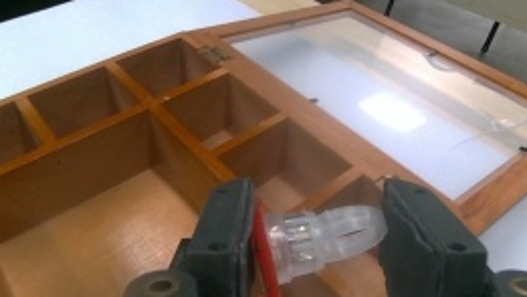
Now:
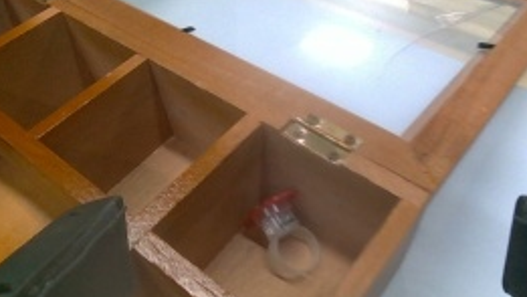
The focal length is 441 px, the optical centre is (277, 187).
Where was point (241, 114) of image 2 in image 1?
[349, 165]
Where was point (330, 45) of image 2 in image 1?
[409, 127]
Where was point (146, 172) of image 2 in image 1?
[264, 192]
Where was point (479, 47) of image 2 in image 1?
[520, 149]
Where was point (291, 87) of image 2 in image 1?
[383, 154]
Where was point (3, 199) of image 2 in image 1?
[162, 191]
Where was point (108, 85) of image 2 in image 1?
[262, 130]
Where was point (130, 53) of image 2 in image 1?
[276, 111]
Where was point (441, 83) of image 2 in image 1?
[487, 170]
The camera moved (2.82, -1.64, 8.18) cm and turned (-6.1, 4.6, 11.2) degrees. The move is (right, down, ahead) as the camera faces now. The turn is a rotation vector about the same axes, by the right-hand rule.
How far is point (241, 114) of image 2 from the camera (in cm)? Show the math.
In image 1: (349, 165)
Lens distortion: small
Without the rotation = (349, 165) rotated by (6.1, -4.6, -11.2) degrees = (304, 108)
Shift in x = 304 - 241 = 63 px
Pixels from centre = 304 - 277 = 27 px
Depth = (focal length * move right - pixels from centre * move ahead) / shift = (441 * 2.82 - 27 * 8.18) / 63 = (1243.62 - 220.86) / 63 = 1022.76 / 63 = 16.2 cm
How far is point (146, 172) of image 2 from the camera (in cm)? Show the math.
In image 1: (264, 192)
Lens distortion: small
Without the rotation = (264, 192) rotated by (6.1, -4.6, -11.2) degrees = (225, 151)
Shift in x = 225 - 146 = 79 px
Pixels from centre = 225 - 277 = -52 px
Depth = (focal length * move right - pixels from centre * move ahead) / shift = (441 * 2.82 - (-52) * 8.18) / 79 = (1243.62 - (-425.36)) / 79 = 1668.98 / 79 = 21.1 cm
